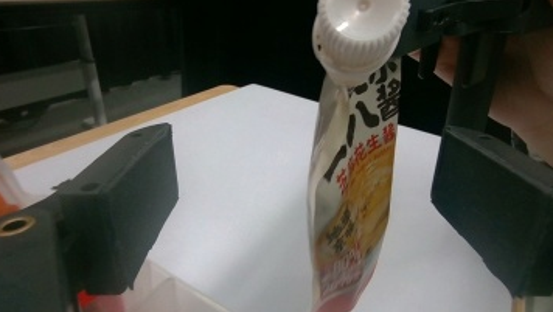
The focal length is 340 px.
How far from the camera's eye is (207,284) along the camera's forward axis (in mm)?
279

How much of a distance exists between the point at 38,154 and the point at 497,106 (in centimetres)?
51.7

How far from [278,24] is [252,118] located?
0.899 metres

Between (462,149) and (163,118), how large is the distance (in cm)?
52.2

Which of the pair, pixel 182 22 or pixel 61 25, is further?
pixel 61 25

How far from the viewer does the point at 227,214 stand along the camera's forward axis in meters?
0.356

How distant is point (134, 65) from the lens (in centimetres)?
240.1

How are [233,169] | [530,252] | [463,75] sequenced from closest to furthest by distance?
[530,252]
[463,75]
[233,169]

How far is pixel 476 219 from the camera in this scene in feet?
0.275

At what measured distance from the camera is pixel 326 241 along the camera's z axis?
0.414 ft

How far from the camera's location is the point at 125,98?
7.470 feet

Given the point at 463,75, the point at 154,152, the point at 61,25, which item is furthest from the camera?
the point at 61,25

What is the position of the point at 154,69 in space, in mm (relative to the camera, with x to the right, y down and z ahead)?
(-915, -654, 2540)

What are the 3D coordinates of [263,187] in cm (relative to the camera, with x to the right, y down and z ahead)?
(-1.6, 3.7, 40.3)

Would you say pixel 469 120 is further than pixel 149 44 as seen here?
No

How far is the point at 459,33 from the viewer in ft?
0.475

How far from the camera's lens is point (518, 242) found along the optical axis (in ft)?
0.236

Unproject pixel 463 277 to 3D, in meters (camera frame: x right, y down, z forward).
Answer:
(0.169, 0.109, 0.300)

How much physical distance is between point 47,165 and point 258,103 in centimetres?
34.5

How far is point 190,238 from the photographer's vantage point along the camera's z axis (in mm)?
323

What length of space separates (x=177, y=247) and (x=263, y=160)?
0.178 m

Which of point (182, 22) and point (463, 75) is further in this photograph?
point (182, 22)

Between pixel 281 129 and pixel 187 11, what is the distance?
1.155 m
